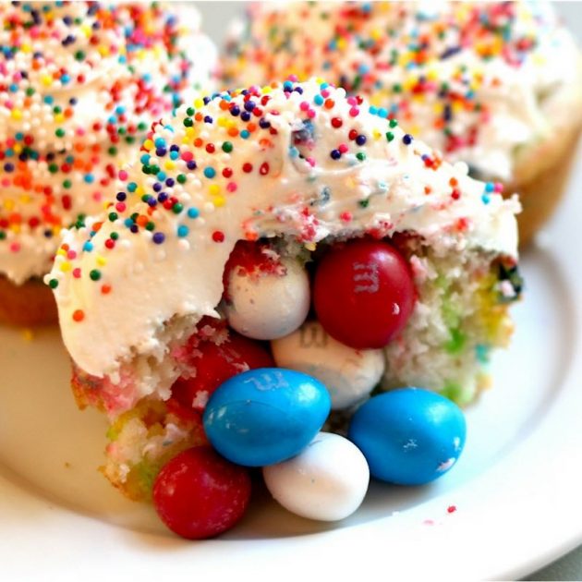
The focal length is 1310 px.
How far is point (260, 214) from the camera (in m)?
0.17
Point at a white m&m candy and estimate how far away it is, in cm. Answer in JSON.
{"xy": [331, 363], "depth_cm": 18.3}
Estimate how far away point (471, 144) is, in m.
0.22
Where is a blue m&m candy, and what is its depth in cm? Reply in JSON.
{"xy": [265, 416], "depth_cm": 16.9}
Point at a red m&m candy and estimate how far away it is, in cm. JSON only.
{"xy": [363, 293], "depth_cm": 17.8}
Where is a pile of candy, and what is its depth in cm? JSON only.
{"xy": [306, 391], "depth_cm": 17.2}
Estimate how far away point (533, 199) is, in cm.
22.8
